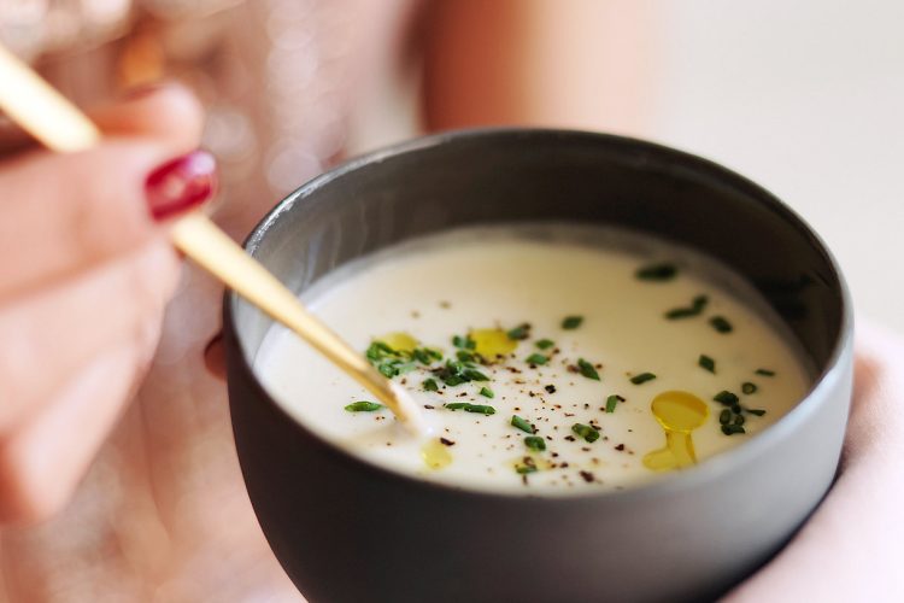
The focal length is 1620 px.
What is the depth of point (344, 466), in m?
0.280
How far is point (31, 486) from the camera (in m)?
0.341
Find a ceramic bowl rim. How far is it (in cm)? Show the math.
Pixel: (643, 489)
Opposite edges: (247, 247), (845, 368)
Apparent size = sqrt((845 - 247)**2 + (368 - 247)**2) = 610 px
Physical size ~ 11.0 cm
Distance = focal length * physical size / apparent size = 1620 * 11.0 / 610 = 29.2 cm
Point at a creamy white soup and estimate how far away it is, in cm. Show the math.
Pixel: (540, 359)
Opposite edges: (256, 359), (805, 364)
Apparent size = sqrt((805 - 256)**2 + (364 - 359)**2) = 549 px
Physical size ~ 12.2 cm
Distance = focal length * physical size / apparent size = 1620 * 12.2 / 549 = 36.0 cm
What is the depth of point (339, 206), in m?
0.366
